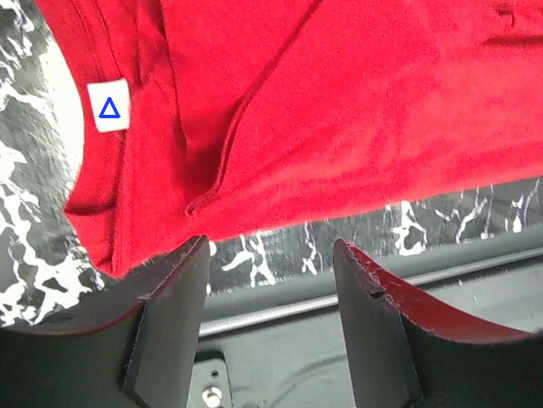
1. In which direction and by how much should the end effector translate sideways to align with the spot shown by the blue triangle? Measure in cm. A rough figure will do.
9 centimeters to the left.
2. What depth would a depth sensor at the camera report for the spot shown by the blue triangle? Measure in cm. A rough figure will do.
About 22 centimeters.
